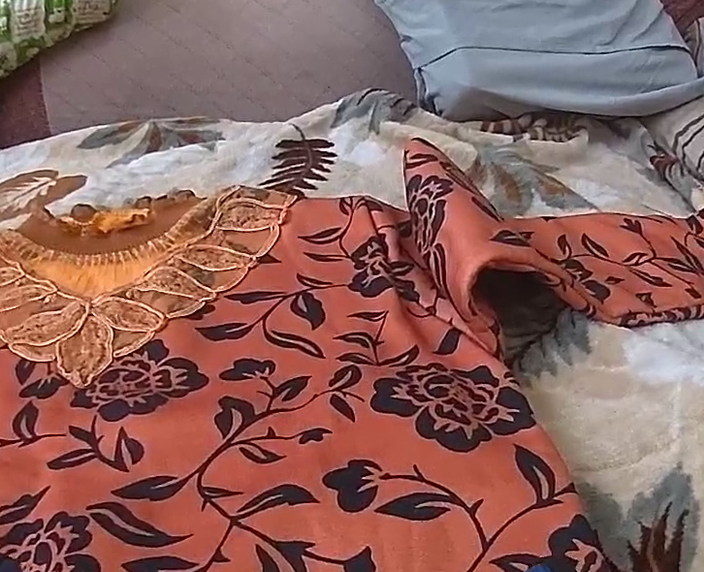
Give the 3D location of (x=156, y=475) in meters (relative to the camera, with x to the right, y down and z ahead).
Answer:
(-0.083, 0.081, 0.236)

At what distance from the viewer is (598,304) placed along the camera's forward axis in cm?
34.5

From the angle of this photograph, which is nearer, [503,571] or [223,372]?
[503,571]

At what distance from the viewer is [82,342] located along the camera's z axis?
324mm

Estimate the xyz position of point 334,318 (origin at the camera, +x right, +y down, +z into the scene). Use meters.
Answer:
(-0.011, 0.019, 0.352)

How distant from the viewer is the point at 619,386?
0.30 meters

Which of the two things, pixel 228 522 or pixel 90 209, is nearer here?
pixel 228 522

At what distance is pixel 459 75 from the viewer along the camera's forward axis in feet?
1.82

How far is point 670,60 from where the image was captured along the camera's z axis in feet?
1.98

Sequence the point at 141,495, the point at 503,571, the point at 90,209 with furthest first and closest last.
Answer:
the point at 90,209 → the point at 141,495 → the point at 503,571

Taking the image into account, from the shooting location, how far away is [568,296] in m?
0.33

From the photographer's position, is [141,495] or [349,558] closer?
[349,558]

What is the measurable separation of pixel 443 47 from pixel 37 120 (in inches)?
18.62

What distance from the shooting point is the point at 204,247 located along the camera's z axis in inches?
16.11

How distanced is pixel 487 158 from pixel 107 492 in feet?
1.39

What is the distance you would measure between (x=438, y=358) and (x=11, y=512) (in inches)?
8.97

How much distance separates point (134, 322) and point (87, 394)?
6.4cm

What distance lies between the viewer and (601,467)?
26.0 centimetres

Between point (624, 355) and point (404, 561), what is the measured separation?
0.19 metres

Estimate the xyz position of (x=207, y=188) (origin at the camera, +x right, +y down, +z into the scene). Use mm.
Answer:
(-125, -88, 509)

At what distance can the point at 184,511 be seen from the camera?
0.721ft

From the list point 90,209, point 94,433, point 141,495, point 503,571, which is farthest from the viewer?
point 90,209

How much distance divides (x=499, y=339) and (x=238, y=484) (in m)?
0.16
